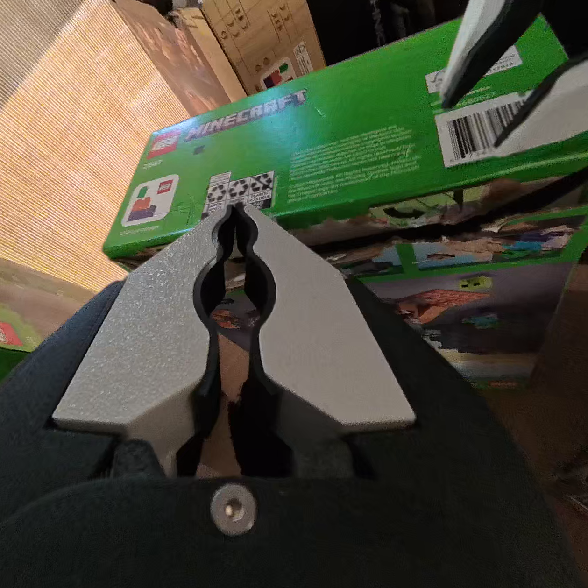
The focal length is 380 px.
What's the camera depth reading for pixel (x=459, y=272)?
Roughly 166 mm.
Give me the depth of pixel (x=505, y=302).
Roughly 191 mm.
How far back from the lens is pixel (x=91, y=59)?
Roughly 372 mm.
